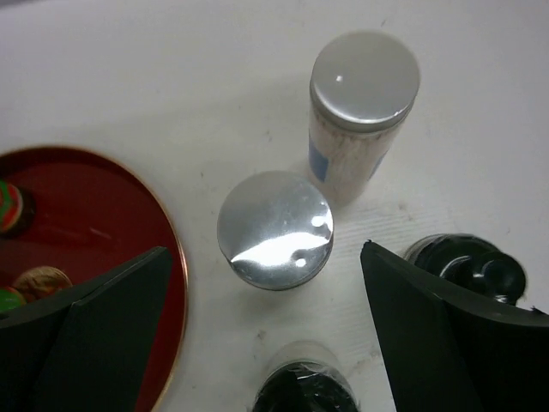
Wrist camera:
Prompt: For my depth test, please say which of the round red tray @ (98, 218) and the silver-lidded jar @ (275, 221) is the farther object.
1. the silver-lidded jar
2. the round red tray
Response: 2

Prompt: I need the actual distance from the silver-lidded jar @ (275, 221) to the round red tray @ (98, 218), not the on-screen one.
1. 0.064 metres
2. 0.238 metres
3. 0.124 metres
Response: 2

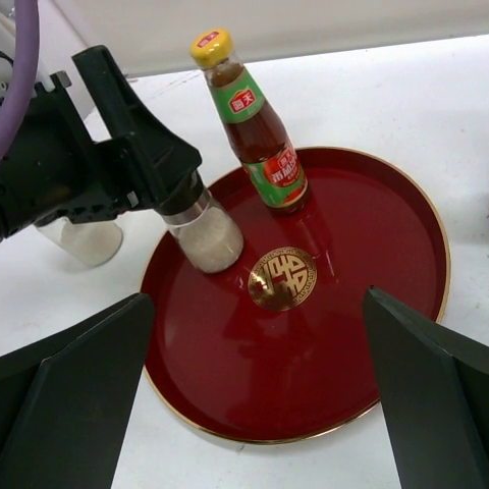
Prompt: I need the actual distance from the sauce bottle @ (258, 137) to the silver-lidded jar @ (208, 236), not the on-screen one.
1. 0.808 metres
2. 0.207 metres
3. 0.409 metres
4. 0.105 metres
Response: 4

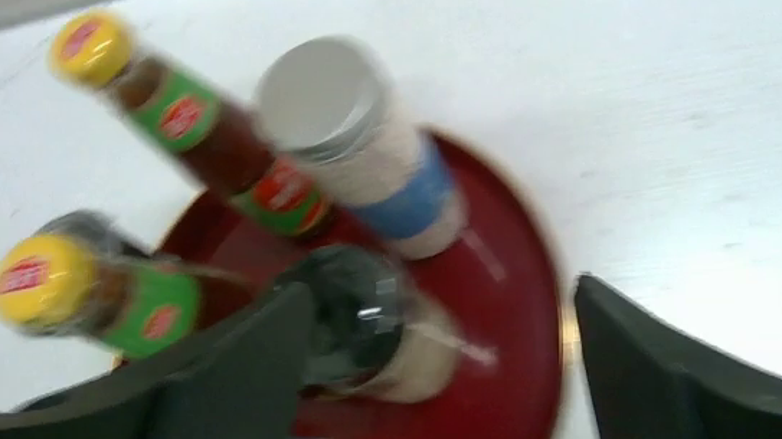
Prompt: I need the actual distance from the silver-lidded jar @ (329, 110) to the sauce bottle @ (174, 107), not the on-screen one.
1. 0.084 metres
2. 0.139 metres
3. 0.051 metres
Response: 1

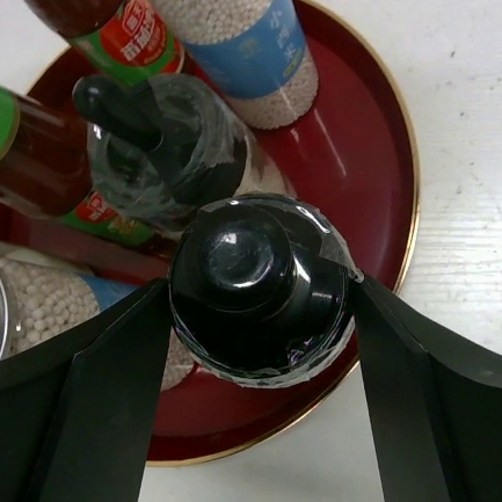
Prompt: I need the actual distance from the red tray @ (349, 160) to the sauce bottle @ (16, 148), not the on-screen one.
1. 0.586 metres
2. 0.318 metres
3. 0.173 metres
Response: 3

